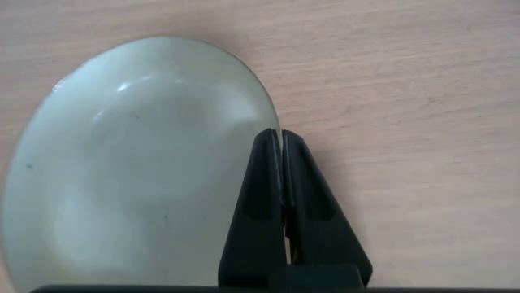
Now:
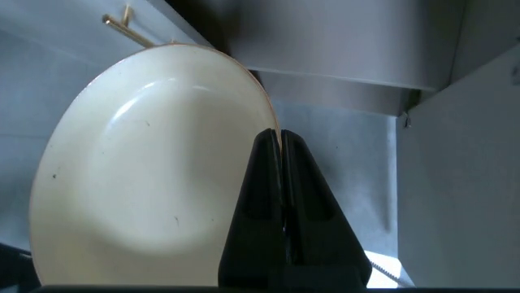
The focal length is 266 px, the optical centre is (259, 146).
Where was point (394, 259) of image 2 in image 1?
out of view
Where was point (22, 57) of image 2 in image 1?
out of view
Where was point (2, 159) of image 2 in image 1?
out of view
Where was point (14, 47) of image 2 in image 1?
out of view
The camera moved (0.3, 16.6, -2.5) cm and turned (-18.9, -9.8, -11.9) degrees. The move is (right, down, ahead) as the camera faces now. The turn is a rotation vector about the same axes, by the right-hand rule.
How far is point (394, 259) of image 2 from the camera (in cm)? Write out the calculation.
Match in image 1: out of view, so can't triangulate
Depth ~ 81.1 cm
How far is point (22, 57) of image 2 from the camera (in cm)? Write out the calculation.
Match in image 1: out of view, so can't triangulate
Depth ~ 53.2 cm
